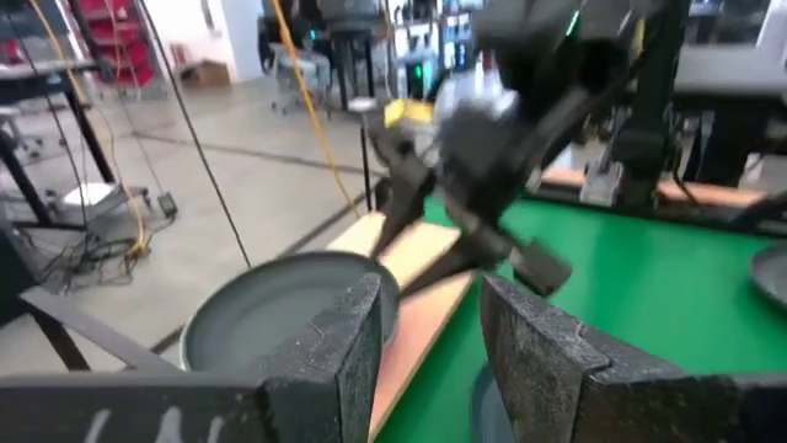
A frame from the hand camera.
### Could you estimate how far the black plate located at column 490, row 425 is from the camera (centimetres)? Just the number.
35.5

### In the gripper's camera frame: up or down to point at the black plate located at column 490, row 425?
down

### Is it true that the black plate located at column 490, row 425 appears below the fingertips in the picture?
yes

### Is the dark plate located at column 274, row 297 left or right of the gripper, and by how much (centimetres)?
left by 13.9

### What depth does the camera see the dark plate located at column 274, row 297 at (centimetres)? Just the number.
41.7

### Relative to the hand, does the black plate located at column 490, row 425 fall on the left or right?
right

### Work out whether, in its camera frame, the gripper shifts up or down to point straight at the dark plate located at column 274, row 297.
down

